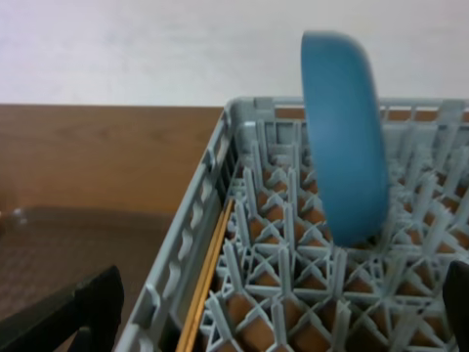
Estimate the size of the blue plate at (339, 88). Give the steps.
Real span ~ 16.8 cm
Edge pixels: (331, 32), (359, 241)
Span in pixels = sqrt((359 - 331)**2 + (241 - 32)**2) = 211 px
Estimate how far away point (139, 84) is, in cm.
66.4
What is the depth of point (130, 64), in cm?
63.6
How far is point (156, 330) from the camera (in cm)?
26.4
